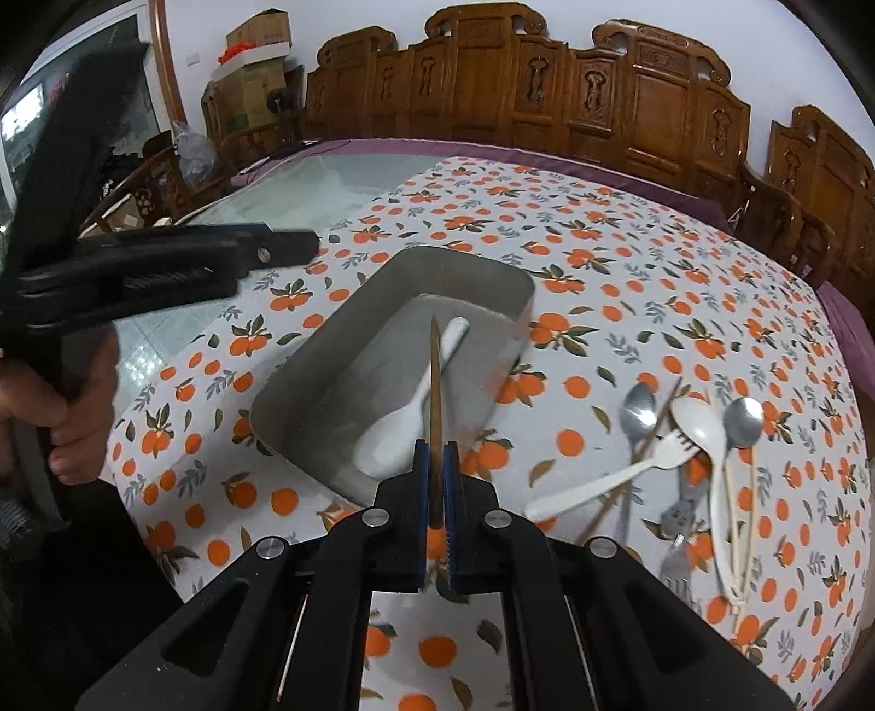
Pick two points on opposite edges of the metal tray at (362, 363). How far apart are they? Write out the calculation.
Physical size ≈ 13.6 cm
Edge pixels: (342, 305), (475, 438)
Size in pixels = √((475 − 342)² + (438 − 305)²) = 188 px
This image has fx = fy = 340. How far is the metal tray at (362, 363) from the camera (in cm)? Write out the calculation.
Distance = focal length × physical size ÷ size in pixels = 340 × 13.6 ÷ 188 = 24.6 cm
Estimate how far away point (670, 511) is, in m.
0.172
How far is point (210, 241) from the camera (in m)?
0.084
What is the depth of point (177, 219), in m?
1.022
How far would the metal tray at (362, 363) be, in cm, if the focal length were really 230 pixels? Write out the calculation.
Distance = focal length × physical size ÷ size in pixels = 230 × 13.6 ÷ 188 = 16.6 cm
